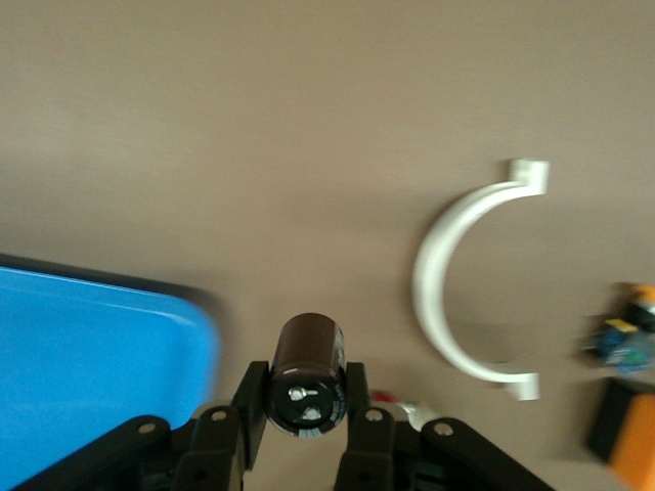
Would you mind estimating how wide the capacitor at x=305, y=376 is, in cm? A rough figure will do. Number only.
3
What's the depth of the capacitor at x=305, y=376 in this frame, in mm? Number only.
137
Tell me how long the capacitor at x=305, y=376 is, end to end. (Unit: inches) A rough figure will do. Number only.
2
